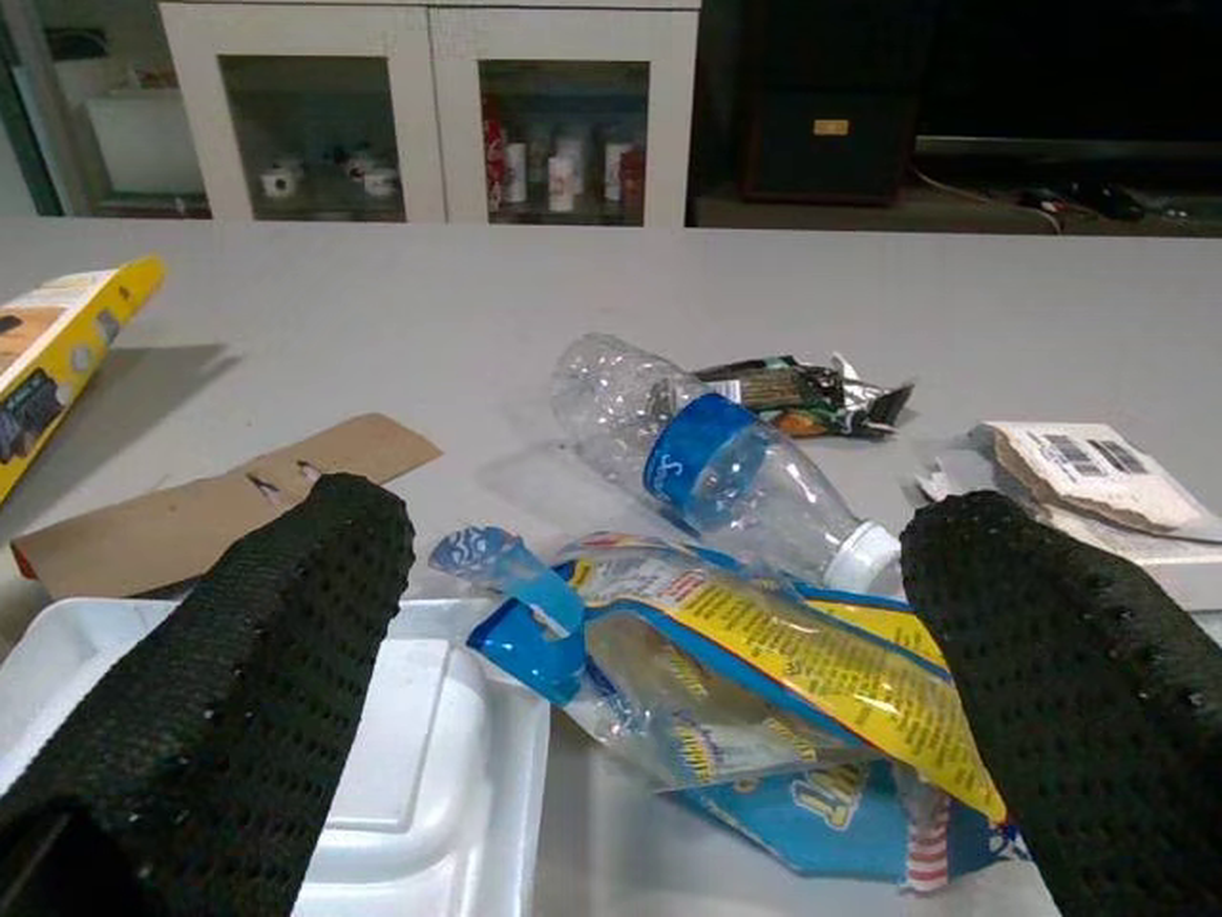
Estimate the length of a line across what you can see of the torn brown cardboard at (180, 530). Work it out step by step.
True size ≈ 15.2 cm
Edges: (41, 580), (428, 442)
Size in pixels = √((428 − 41)² + (580 − 442)²) = 411 px
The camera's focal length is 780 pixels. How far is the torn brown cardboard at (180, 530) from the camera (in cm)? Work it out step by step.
Distance from the camera = focal length × true size ÷ size in pixels = 780 × 15.2 ÷ 411 = 28.8 cm
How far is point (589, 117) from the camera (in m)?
1.091
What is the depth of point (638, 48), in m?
0.996
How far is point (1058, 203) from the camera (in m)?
1.112
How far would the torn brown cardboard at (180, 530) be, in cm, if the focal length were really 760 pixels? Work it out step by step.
Distance from the camera = focal length × true size ÷ size in pixels = 760 × 15.2 ÷ 411 = 28.1 cm
